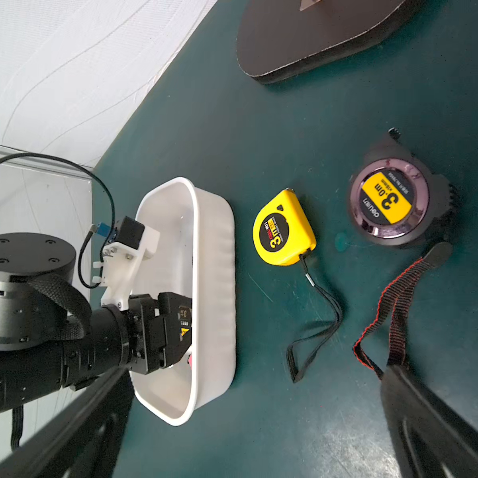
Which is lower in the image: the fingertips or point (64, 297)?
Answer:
In the image, the fingertips appear lower than point (64, 297).
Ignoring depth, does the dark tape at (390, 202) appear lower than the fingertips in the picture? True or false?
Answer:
False.
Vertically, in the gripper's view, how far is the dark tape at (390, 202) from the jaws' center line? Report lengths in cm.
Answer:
Target offset 2.7 cm up.
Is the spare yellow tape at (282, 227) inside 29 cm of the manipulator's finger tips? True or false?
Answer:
true
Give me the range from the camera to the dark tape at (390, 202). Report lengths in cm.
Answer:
Roughly 17.3 cm.
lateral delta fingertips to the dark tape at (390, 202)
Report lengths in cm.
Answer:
Roughly 8.9 cm right for the dark tape at (390, 202).
